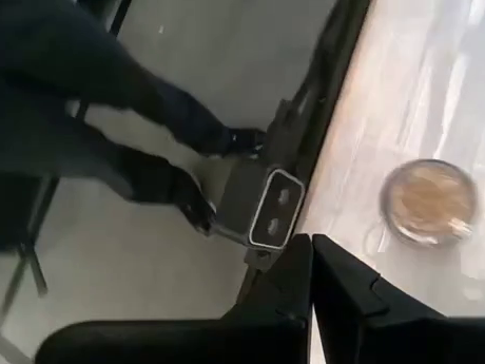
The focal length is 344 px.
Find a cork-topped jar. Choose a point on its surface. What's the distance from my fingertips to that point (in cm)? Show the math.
Where the fingertips would meet: pixel (314, 247), depth ≈ 10.9 cm
Cork-topped jar: pixel (430, 202), depth ≈ 14.3 cm
Ahead = object depth - fingertip depth = 14.3 - 10.9 = 3.4 cm
Right of the fingertips ≈ 5.2 cm
Down from the fingertips ≈ -1.3 cm
Total distance = √(ahead² + right² + down²) = √(3.4² + 5.2² + (-1.3)²) = 6.3 cm
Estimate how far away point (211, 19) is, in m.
1.40
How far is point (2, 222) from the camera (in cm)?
148.4
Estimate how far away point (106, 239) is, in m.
1.41
